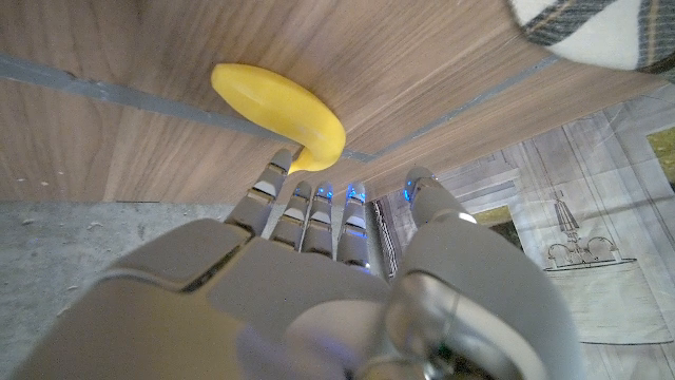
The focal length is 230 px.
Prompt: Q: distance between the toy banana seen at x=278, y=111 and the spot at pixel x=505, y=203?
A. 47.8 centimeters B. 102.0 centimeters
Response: A.

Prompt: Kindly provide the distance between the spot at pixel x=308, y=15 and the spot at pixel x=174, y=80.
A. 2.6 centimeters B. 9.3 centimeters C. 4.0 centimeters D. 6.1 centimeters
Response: B.

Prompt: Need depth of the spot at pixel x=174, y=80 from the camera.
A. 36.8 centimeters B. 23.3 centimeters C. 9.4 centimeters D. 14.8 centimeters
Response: D.

